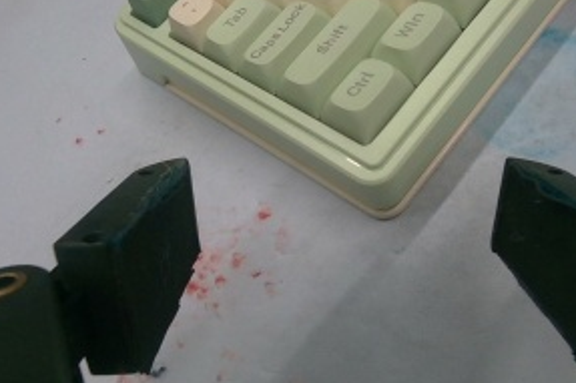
Query: Would the Ctrl key at (368,97) go between two walls 4.1 centimetres apart?
Result: yes
